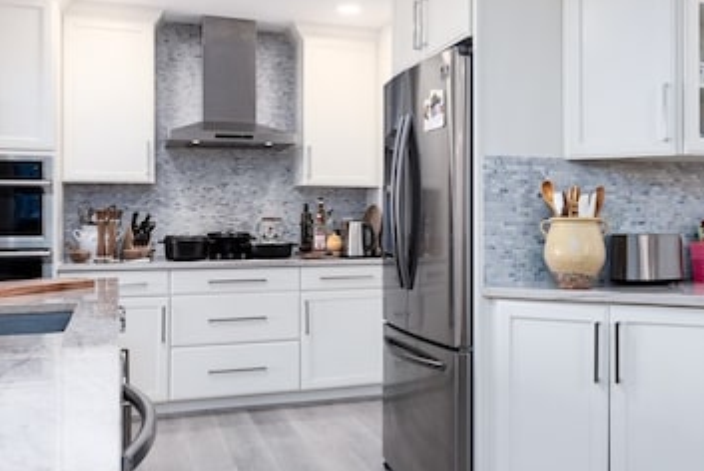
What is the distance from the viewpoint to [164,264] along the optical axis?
4.55m

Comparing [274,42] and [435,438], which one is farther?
[274,42]

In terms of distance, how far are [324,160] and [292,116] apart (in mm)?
493

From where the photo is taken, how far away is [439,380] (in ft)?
9.40

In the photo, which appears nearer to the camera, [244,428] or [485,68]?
[485,68]

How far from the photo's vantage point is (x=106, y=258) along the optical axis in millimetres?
4789

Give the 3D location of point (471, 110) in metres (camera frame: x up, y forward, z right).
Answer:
(0.46, 2.76, 0.44)

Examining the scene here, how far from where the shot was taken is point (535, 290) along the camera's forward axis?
8.58 feet

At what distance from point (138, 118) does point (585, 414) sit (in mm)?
3350

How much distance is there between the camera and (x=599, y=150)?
2803mm

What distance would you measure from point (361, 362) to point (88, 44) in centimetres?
252

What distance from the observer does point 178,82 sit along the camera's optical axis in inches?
205

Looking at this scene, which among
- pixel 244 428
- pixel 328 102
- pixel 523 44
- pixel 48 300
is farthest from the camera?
pixel 328 102

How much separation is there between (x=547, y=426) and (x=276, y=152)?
3225mm

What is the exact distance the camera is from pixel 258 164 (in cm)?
530

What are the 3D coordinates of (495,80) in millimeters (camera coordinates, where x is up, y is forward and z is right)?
(580, 2786, 540)

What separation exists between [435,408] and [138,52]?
305cm

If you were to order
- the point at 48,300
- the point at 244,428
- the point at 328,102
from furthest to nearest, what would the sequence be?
the point at 328,102 → the point at 244,428 → the point at 48,300

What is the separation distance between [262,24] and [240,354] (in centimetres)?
218

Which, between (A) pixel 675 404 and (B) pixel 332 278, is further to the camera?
(B) pixel 332 278

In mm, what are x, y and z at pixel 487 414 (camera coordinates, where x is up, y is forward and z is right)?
(-649, 2741, 496)

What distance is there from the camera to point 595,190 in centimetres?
285

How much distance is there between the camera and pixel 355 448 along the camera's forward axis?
3.85 m
